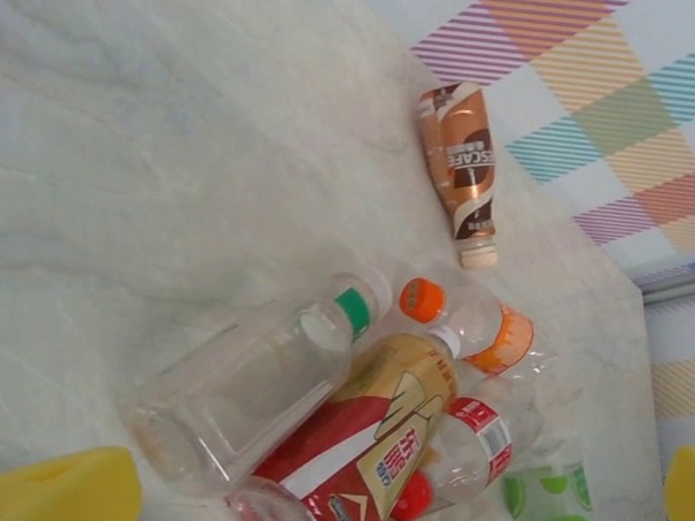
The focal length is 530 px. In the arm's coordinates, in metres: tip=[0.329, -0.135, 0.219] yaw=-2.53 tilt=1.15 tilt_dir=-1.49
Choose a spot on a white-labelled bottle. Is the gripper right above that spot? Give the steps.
White-labelled bottle: at (495, 335)
Where the gripper would land: (31, 505)
Error right in the picture ≈ 0.261 m
Error up in the picture ≈ 0.125 m
Picture right, in the arm's axes = (cos(yaw), sin(yaw)) = (cos(-2.53), sin(-2.53)) = (-0.819, -0.574)
Picture up, in the arm's axes = (-sin(yaw), cos(yaw)) = (0.574, -0.819)
Move = error right * picture right + error up * picture up = 0.261 * (-0.819, -0.574) + 0.125 * (0.574, -0.819) = (-0.142, -0.252) m
New position = tip + move = (0.329, -0.135) + (-0.142, -0.252) = (0.187, -0.387) m
Distance to move = sqrt((-0.142)^2 + (-0.252)^2) = 0.289 m
Lined up (within 0.02 m)? 0.289 >= 0.02, so no
